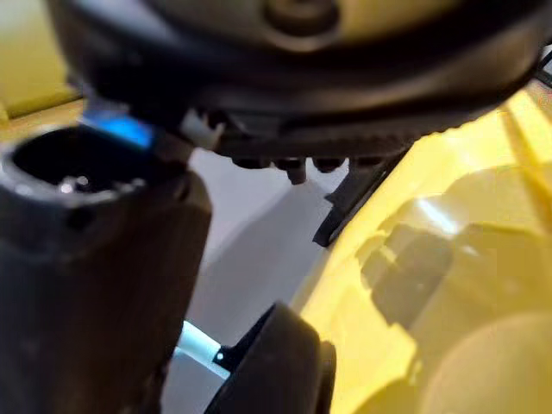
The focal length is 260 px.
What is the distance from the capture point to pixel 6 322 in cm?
4.7

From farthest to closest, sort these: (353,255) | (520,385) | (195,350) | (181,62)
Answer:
(353,255)
(520,385)
(195,350)
(181,62)

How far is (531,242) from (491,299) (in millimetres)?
43

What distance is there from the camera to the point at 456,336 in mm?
126

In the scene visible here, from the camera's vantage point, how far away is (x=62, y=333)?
0.160 ft

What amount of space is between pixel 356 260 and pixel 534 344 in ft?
0.360

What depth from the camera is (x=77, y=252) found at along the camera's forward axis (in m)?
0.046

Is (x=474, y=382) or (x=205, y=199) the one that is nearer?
(x=205, y=199)

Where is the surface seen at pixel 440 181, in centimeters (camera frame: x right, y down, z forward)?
(12.1, -2.3, 19.9)

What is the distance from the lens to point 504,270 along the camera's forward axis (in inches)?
5.47

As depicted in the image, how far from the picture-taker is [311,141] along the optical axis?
2.50 inches

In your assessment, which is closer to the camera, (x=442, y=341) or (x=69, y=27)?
(x=69, y=27)

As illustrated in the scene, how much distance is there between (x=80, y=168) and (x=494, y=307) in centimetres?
17.5

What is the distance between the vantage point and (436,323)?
13.4 centimetres

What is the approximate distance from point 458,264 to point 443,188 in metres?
0.065

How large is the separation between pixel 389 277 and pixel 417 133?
12.8 centimetres

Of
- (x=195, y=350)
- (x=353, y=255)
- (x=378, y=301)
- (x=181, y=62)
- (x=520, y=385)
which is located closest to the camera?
(x=181, y=62)

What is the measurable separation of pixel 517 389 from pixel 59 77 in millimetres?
396

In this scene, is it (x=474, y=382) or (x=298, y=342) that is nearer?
(x=298, y=342)

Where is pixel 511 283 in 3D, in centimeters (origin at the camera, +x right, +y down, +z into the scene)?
(11.7, 3.7, 13.3)

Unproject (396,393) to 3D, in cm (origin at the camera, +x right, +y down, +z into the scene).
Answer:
(5.3, 8.4, 12.1)

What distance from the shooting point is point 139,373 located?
6.4 cm

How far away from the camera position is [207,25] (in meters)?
0.045
